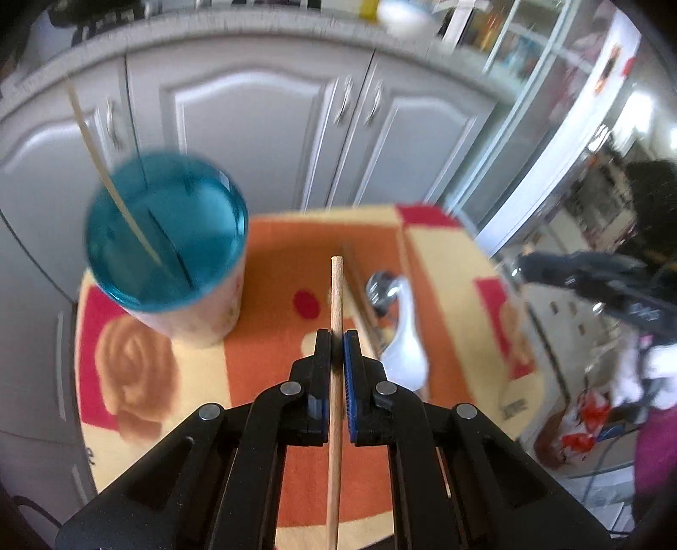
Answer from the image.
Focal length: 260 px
From where the picture was taken, the surface at (439, 86) is about 45 centimetres away.
Between the surface at (346, 318) and the surface at (130, 218), the one more in the foreground is the surface at (130, 218).
The range from the camera to the surface at (380, 56) is 36 centimetres.
